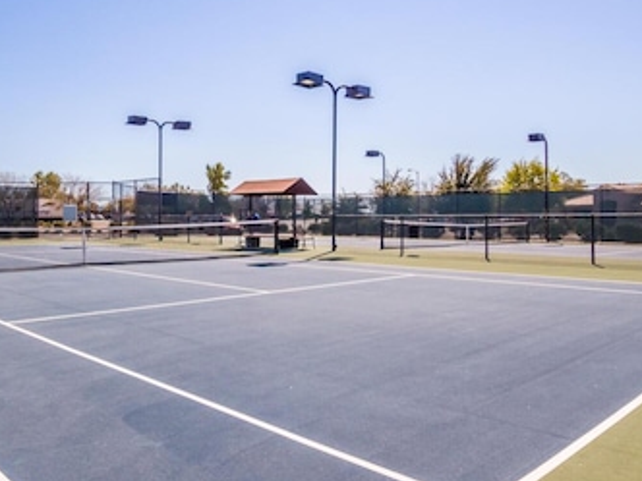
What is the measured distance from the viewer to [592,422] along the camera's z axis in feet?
16.3

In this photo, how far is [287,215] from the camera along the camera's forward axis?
142 ft

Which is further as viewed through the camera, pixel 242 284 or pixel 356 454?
pixel 242 284

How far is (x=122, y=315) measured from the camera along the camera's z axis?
8.80 metres

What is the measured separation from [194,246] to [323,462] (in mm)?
23718

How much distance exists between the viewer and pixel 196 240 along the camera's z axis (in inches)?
1299

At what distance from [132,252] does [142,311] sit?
558 inches

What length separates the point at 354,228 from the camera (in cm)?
4114

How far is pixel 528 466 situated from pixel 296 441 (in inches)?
57.1

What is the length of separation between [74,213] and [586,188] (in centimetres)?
3349

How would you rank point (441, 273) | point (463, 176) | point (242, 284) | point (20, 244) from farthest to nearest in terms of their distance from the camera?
point (463, 176)
point (20, 244)
point (441, 273)
point (242, 284)

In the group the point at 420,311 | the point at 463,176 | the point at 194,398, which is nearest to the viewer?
the point at 194,398

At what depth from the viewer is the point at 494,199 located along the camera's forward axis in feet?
122

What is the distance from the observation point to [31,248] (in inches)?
960

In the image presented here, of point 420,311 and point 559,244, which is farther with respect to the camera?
point 559,244

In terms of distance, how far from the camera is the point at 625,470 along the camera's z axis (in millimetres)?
4108

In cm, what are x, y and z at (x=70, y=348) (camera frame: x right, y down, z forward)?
(-289, 124, 662)

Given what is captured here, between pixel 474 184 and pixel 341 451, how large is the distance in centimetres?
4852

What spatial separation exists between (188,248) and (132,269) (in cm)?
928

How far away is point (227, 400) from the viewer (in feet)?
16.5

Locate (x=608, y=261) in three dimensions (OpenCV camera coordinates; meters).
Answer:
(8.51, 0.56, 19.89)

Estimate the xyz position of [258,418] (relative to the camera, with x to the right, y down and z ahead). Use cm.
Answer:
(-51, 135, 466)
